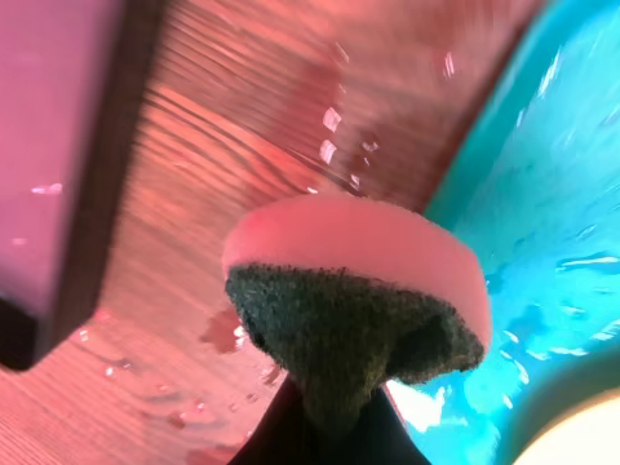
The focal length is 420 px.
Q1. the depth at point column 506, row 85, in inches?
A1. approximately 6.1 inches

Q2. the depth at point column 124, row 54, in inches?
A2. approximately 7.5 inches

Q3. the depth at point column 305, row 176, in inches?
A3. approximately 7.6 inches

